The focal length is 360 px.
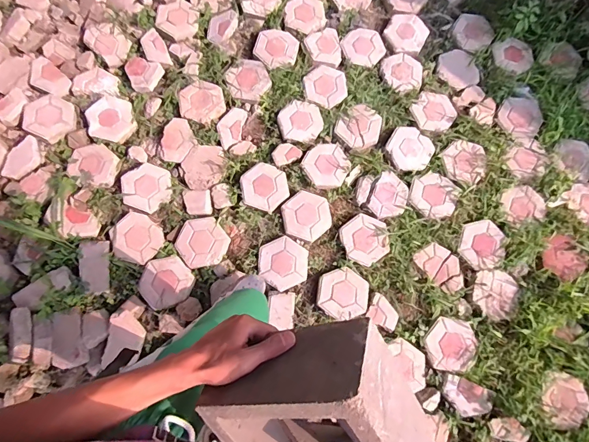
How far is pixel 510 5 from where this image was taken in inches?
63.56

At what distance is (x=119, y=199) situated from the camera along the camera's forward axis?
59.29 inches

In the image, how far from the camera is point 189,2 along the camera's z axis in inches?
66.78

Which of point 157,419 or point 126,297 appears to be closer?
point 157,419

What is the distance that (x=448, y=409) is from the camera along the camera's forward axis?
140.3cm

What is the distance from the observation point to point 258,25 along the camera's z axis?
5.600 ft

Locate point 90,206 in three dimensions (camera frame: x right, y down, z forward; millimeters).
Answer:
(-849, -61, 1475)

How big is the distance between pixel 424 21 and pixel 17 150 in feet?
6.372

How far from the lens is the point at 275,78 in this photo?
5.462 ft

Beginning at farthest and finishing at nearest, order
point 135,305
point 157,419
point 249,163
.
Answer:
point 249,163
point 135,305
point 157,419

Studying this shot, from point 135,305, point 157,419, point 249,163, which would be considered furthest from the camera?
point 249,163

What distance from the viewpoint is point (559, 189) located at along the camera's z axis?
5.076 feet

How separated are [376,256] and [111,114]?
130.7 cm

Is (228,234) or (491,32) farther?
(491,32)

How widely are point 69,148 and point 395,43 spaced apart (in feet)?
5.085

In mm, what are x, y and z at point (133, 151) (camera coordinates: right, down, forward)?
(-701, -302, 1548)

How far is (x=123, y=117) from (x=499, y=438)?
1990 mm

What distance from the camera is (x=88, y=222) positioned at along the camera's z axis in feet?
4.733

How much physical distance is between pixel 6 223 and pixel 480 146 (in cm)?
197.6

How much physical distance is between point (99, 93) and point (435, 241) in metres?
1.608

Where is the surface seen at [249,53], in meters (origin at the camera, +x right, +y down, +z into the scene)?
(-0.213, -0.793, 1.696)

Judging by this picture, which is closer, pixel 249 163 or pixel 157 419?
pixel 157 419

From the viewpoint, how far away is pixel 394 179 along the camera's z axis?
1574mm
